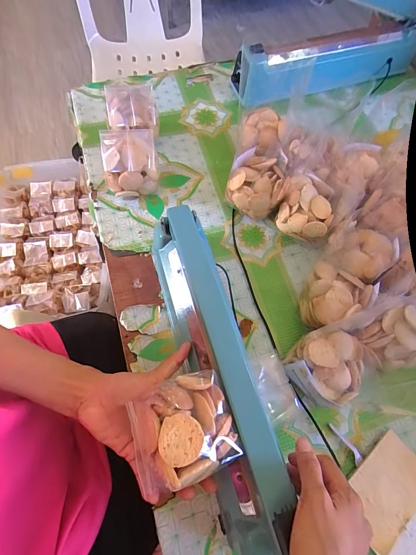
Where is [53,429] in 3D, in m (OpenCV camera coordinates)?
(-0.172, 0.170, 0.328)

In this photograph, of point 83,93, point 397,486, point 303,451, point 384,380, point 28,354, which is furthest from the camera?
point 83,93

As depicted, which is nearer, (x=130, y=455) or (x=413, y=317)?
(x=130, y=455)

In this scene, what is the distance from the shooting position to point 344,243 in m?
0.416

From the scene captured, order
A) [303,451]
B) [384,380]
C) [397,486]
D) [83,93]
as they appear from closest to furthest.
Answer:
[303,451] < [397,486] < [384,380] < [83,93]

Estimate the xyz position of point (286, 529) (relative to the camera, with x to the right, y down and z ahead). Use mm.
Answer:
(60, 191, 224)

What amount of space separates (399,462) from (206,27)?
196.7cm

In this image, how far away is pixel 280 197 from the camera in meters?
0.447

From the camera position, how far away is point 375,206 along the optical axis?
43.8 cm

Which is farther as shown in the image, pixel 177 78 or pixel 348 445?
pixel 177 78

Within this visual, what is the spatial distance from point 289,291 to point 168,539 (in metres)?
0.347

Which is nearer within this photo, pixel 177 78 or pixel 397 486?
pixel 397 486

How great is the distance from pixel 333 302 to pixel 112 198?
1.284ft

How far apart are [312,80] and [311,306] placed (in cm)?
47.7

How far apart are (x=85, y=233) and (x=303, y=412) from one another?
3.053 feet

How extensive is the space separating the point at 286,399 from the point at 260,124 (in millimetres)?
430

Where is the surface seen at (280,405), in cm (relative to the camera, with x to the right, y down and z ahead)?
(9.9, 17.4, 40.0)

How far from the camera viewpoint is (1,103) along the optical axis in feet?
4.933

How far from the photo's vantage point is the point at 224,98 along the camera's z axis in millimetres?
620

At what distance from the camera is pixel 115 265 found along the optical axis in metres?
0.461

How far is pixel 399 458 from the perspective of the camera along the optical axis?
1.206 ft

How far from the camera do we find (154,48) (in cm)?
99.2

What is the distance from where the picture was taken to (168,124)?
1.916 feet
